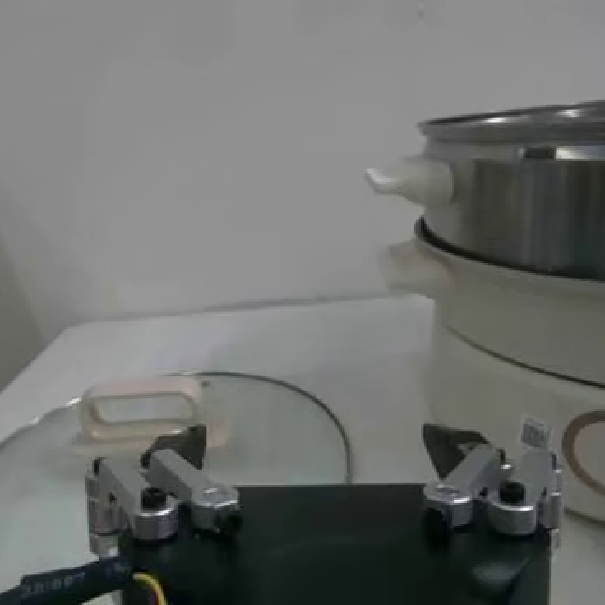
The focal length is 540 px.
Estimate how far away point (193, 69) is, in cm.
60.9
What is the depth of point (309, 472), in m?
0.370
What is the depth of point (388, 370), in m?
0.505
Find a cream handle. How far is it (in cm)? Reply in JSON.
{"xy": [115, 392], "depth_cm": 36.2}
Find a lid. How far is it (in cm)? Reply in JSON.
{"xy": [10, 528], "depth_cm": 34.5}
